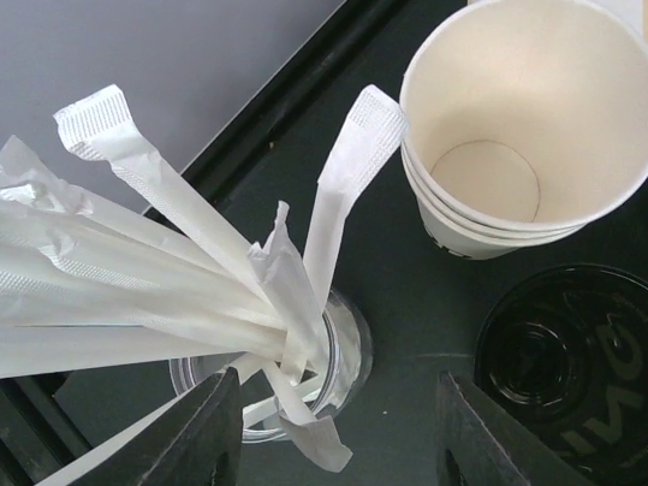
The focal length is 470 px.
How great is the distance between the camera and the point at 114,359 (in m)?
0.139

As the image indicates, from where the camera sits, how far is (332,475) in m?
0.276

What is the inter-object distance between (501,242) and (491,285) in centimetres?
11.6

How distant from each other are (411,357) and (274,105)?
0.699ft

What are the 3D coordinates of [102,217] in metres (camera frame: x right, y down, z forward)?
(-0.051, -0.006, 0.108)

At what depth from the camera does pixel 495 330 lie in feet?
0.880

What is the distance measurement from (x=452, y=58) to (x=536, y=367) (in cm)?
18.0

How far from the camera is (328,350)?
174mm

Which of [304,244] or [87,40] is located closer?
[87,40]

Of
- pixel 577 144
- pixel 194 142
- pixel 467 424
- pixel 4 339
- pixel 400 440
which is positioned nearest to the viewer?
pixel 467 424

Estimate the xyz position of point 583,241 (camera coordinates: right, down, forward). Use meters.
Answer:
(0.158, -0.001, 0.281)

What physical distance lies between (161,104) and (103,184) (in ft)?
0.225

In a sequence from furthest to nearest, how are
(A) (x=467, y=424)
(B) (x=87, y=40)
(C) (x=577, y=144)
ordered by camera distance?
(B) (x=87, y=40) > (C) (x=577, y=144) > (A) (x=467, y=424)

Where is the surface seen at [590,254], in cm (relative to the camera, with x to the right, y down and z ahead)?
(16.1, 0.7, 27.9)

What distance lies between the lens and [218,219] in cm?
12.7

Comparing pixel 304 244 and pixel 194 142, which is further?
pixel 194 142

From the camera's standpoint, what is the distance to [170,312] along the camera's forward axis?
145 millimetres

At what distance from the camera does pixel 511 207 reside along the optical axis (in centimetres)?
25.2

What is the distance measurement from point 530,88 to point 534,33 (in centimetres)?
3.2

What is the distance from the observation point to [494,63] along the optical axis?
0.193m

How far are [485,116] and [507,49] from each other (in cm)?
4.9

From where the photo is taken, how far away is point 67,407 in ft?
1.016

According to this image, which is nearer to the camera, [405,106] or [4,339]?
[4,339]
